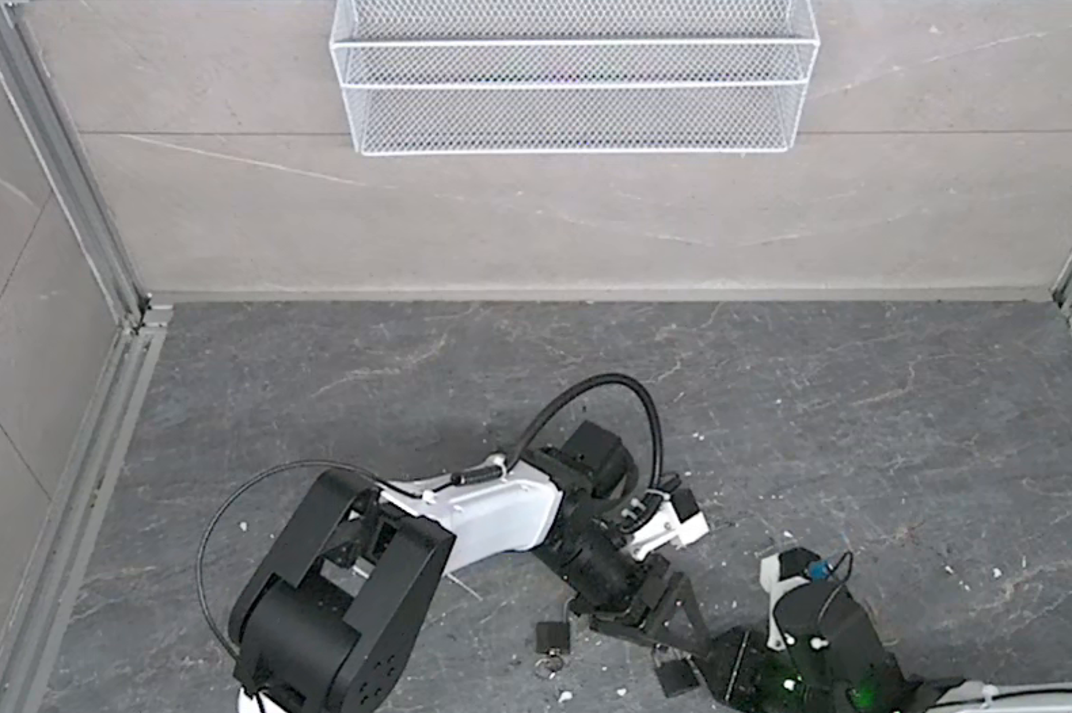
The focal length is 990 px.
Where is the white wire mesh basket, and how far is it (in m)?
(419, 75), 0.903 m
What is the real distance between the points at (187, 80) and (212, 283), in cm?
29.4
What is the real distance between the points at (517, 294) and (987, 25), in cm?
59.8
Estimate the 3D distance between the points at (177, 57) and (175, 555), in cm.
51.2
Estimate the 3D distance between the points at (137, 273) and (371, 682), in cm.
84.6
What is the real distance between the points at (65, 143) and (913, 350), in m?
0.987
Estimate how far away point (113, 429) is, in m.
1.140
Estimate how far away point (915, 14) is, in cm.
99.0
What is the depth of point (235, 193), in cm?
114.2
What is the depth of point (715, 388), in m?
1.148
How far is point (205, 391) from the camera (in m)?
1.146
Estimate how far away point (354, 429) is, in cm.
110.6
